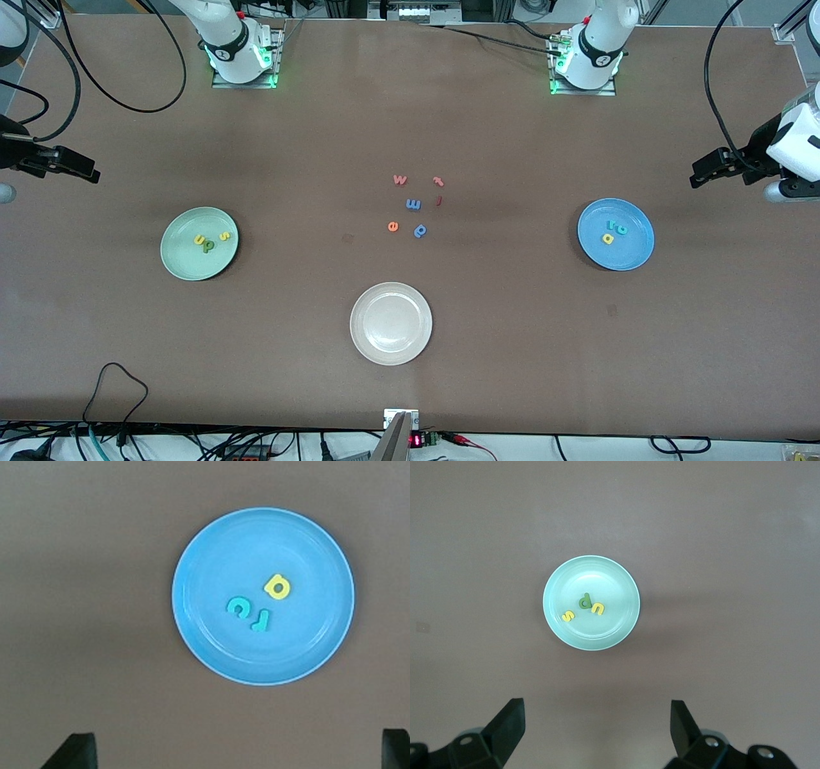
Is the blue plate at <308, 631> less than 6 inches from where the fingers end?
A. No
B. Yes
A.
